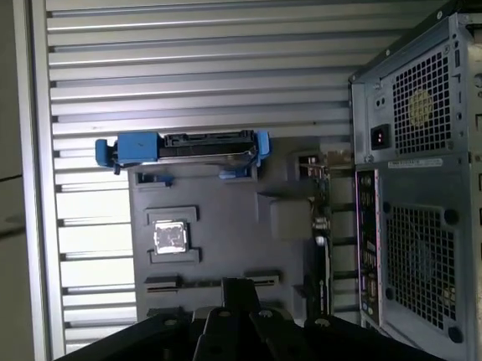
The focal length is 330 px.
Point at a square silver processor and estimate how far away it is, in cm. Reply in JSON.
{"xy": [169, 233], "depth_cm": 35.8}
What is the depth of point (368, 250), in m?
0.345
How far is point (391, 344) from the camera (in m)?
0.095
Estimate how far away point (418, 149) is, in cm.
28.3
